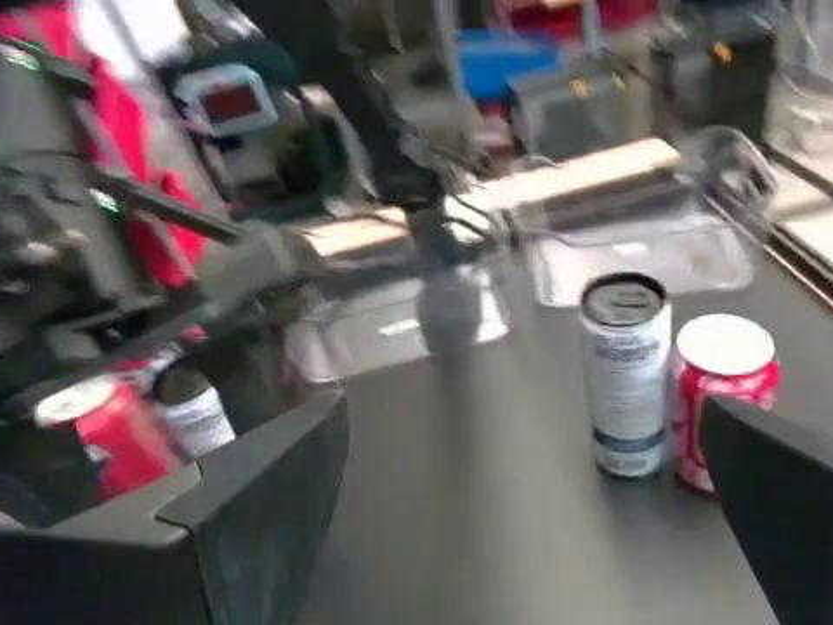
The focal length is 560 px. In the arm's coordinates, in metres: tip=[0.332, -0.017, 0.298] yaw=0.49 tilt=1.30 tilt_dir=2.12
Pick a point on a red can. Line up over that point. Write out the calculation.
Red can: pixel (728, 365)
Going straight down, the gripper lands: below the picture
Offset right in the picture ≈ 0.106 m
Offset up in the picture ≈ 0.180 m
Picture right, in the arm's axes = (cos(yaw), sin(yaw)) = (cos(0.49), sin(0.49)) = (0.882, 0.471)
Picture up, in the arm's axes = (-sin(yaw), cos(yaw)) = (-0.471, 0.882)
Move = offset right × picture right + offset up × picture up = 0.106 × (0.882, 0.471) + 0.180 × (-0.471, 0.882) = (0.009, 0.209) m
Target = tip + move = (0.332, -0.017) + (0.009, 0.209) = (0.341, 0.192) m
Distance to move = √(0.009² + 0.209²) = 0.209 m
Lined up to begin with (within 0.02 m)? 0.209 ≥ 0.02, so no
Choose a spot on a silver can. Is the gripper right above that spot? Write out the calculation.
Silver can: pixel (623, 301)
Going straight down, the gripper lands: below the picture
Offset right in the picture ≈ 0.053 m
Offset up in the picture ≈ 0.216 m
Picture right, in the arm's axes = (cos(yaw), sin(yaw)) = (cos(0.49), sin(0.49)) = (0.882, 0.471)
Picture up, in the arm's axes = (-sin(yaw), cos(yaw)) = (-0.471, 0.882)
Move = offset right × picture right + offset up × picture up = 0.053 × (0.882, 0.471) + 0.216 × (-0.471, 0.882) = (-0.055, 0.215) m
Target = tip + move = (0.332, -0.017) + (-0.055, 0.215) = (0.277, 0.198) m
Distance to move = √((-0.055)² + 0.215²) = 0.222 m
Lined up (within 0.02 m)? 0.222 ≥ 0.02, so no
